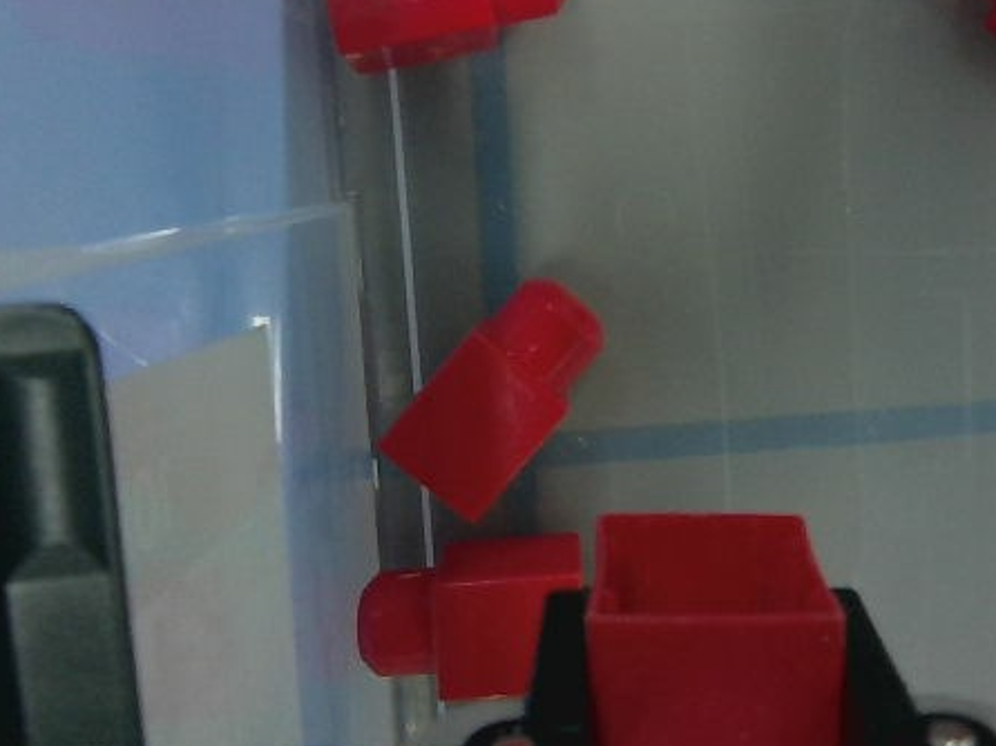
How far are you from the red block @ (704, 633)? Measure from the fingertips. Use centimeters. ~3.1 centimeters
